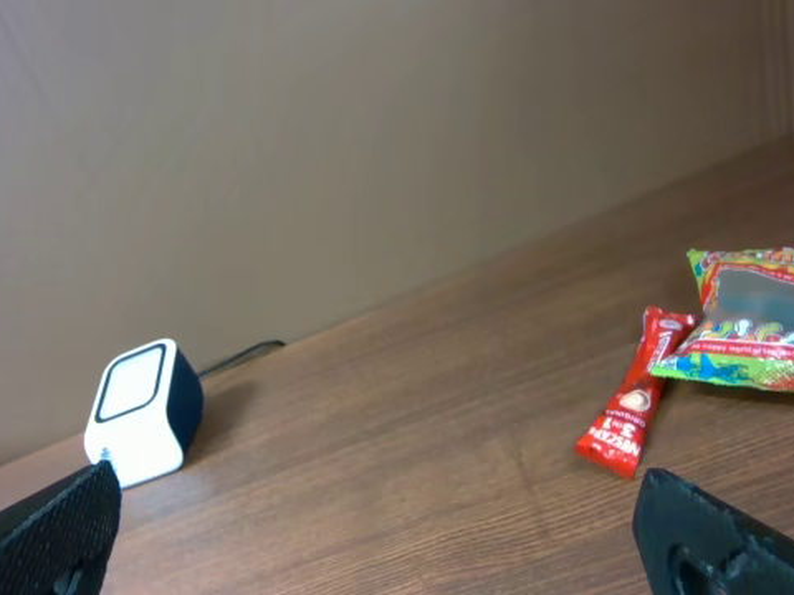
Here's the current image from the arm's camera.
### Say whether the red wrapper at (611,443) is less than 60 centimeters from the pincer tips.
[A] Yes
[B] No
A

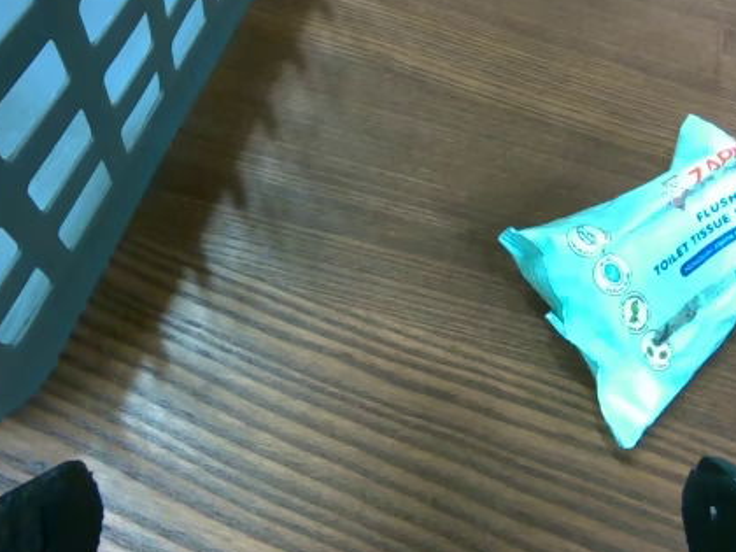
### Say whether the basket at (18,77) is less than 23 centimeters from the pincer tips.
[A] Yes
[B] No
A

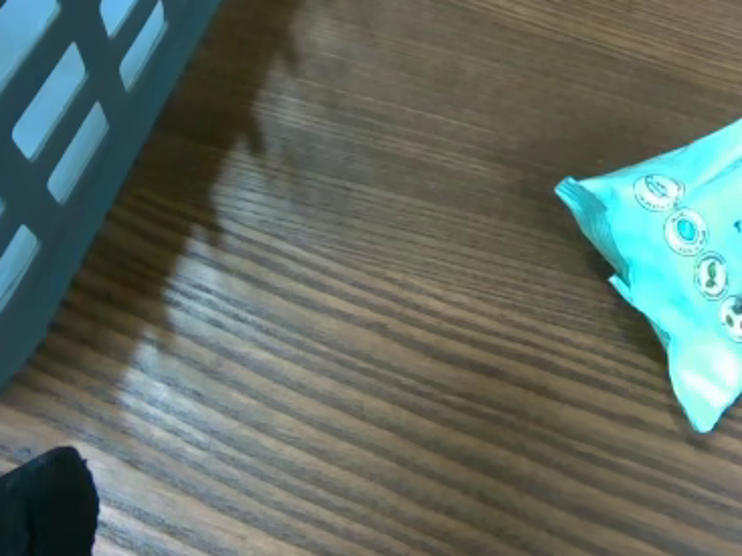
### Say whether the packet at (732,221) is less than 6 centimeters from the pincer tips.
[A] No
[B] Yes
A

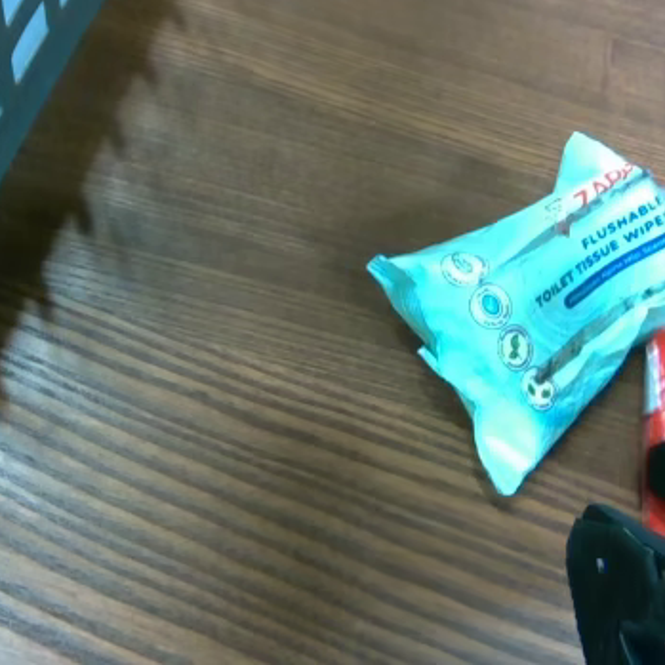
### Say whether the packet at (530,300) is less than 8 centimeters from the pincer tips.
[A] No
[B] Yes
A

